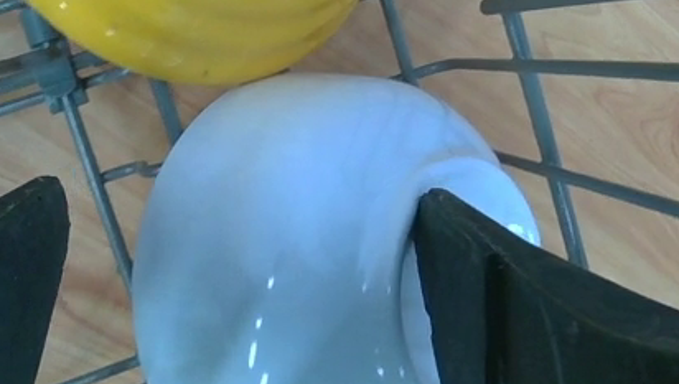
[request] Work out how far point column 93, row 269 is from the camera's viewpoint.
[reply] About 25.1 cm.
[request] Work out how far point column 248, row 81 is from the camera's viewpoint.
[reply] About 16.9 cm.
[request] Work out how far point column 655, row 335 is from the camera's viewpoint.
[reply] About 7.5 cm.
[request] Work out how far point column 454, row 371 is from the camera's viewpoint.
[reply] About 12.2 cm.
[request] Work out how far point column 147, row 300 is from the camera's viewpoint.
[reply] About 15.4 cm.
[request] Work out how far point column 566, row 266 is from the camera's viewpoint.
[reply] About 10.2 cm.
